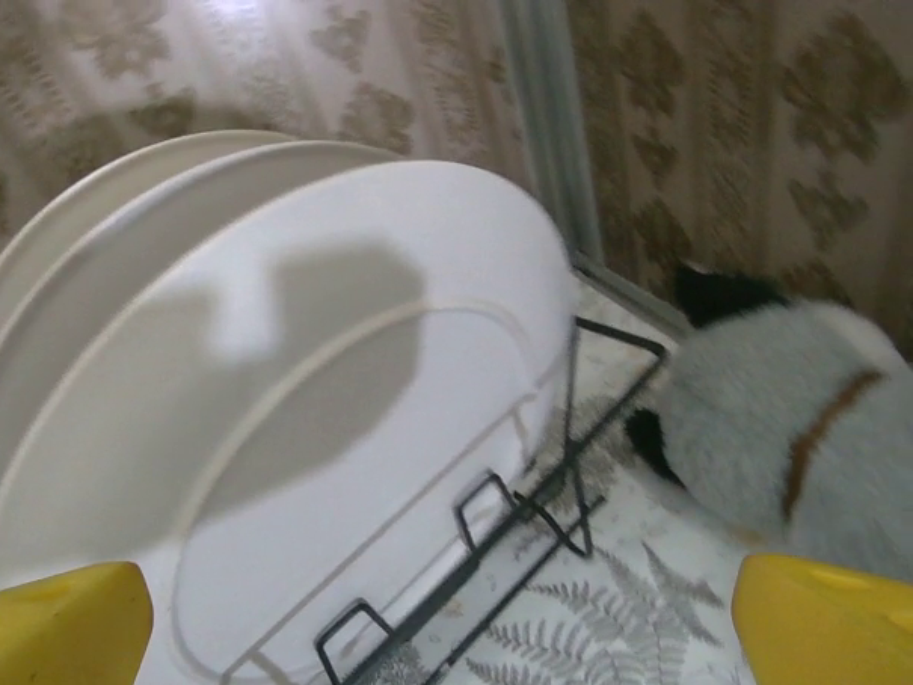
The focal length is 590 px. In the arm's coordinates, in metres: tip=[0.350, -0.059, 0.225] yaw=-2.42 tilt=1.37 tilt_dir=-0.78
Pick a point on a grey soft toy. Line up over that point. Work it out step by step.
Grey soft toy: at (793, 438)
Going straight down, the gripper lands: below the image
Gap right in the image: about 0.113 m
Gap up in the image: about 0.121 m
Image right, in the arm's axes = (cos(yaw), sin(yaw)) = (cos(-2.42), sin(-2.42)) = (-0.751, -0.661)
Image up, in the arm's axes = (-sin(yaw), cos(yaw)) = (0.661, -0.751)
Move = gap right * image right + gap up * image up = 0.113 * (-0.751, -0.661) + 0.121 * (0.661, -0.751) = (-0.005, -0.166) m
New position = tip + move = (0.350, -0.059) + (-0.005, -0.166) = (0.345, -0.225) m
Distance to move = sqrt((-0.005)^2 + (-0.166)^2) = 0.166 m
Lined up already (within 0.02 m)? 0.166 >= 0.02, so no
